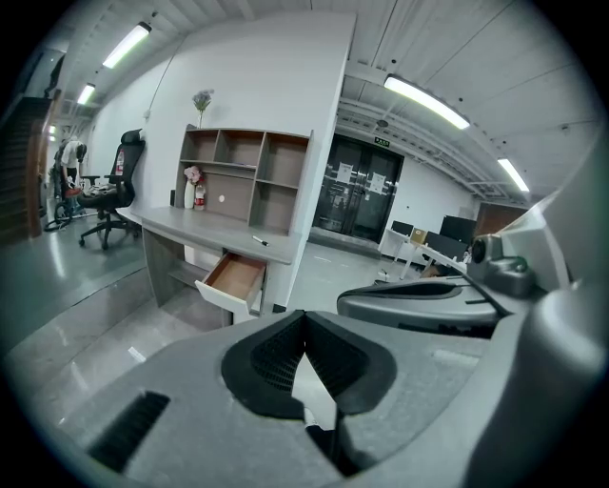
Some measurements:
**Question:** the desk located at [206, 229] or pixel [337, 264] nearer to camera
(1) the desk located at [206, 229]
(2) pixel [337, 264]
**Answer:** 1

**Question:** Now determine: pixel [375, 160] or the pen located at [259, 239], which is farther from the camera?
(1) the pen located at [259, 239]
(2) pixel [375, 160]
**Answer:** 2

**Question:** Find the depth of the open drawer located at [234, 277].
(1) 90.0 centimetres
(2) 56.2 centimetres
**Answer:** 2

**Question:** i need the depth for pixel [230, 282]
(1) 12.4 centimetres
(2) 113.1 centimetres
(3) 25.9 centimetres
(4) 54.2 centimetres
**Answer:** 4

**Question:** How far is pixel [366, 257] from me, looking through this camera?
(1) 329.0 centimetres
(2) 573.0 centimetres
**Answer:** 1

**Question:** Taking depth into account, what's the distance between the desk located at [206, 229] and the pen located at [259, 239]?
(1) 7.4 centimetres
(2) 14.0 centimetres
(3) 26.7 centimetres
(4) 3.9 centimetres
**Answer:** 3

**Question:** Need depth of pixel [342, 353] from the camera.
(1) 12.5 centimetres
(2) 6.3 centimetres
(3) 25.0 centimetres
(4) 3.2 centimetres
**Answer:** 2

